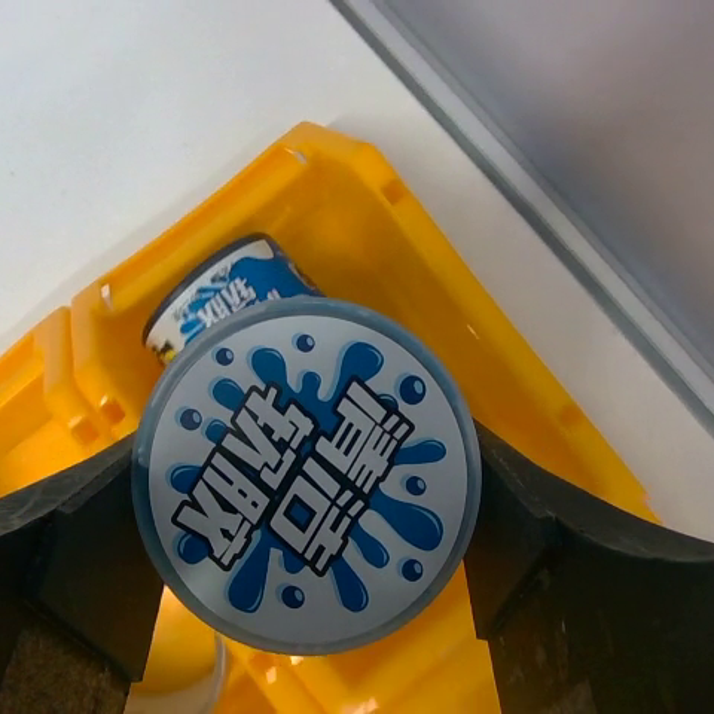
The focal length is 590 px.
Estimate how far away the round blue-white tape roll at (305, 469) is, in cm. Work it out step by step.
True span ≈ 6.0 cm
Edge pixels: (306, 298), (306, 653)
Span in pixels = 653 − 298 = 355 px
Distance from the camera = focal length × true span ÷ span in pixels = 590 × 6.0 ÷ 355 = 10.0 cm
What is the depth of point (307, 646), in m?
0.098
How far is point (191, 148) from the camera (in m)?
0.266
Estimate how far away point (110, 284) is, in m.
0.223
